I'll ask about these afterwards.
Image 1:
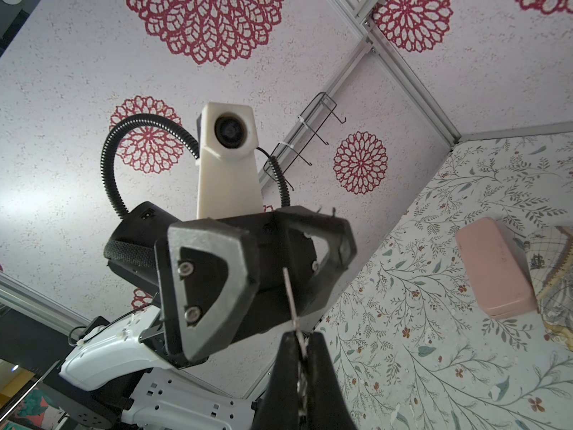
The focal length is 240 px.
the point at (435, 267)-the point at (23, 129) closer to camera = point at (435, 267)
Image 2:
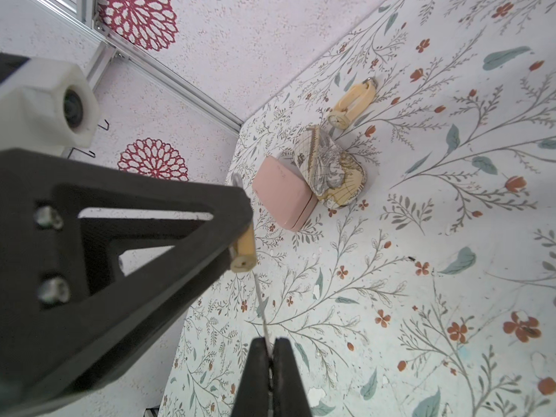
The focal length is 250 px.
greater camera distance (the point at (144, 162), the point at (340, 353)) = point at (144, 162)
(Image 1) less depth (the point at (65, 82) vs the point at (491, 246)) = point at (491, 246)
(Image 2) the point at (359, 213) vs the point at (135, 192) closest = point at (135, 192)
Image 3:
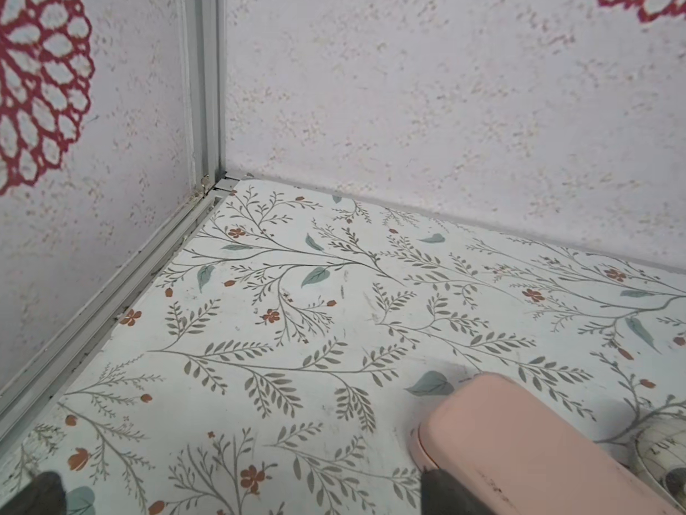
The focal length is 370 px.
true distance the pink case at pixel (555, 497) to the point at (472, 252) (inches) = 8.8
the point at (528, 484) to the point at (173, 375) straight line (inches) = 7.7
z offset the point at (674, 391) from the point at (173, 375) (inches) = 3.0
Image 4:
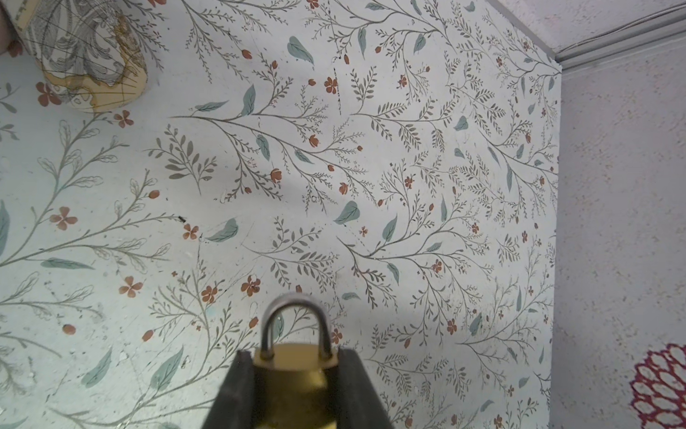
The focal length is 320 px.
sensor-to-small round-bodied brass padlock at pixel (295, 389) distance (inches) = 3.1
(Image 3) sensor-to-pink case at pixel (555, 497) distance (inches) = 7.5
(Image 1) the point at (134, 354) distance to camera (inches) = 11.0
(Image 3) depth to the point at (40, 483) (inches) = 2.8
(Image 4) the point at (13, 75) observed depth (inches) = 6.7
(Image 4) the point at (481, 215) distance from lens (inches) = 18.9
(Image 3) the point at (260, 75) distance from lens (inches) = 16.8
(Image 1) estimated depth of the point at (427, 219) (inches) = 22.3
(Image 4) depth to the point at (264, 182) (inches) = 11.0
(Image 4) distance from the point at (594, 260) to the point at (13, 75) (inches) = 31.1
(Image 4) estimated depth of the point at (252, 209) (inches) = 10.7
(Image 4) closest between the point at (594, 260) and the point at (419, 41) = point at (419, 41)
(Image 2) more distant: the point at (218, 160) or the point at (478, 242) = point at (218, 160)
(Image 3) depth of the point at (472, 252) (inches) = 15.2
